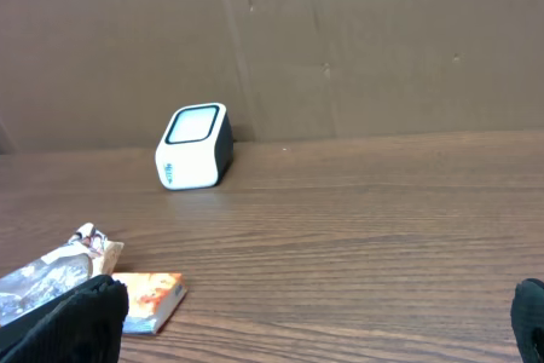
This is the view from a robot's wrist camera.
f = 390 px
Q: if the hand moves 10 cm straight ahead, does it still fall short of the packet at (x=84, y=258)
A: yes
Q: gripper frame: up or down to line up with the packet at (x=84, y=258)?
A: The gripper should go down.
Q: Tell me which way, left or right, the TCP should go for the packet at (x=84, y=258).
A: Confirmed: left.
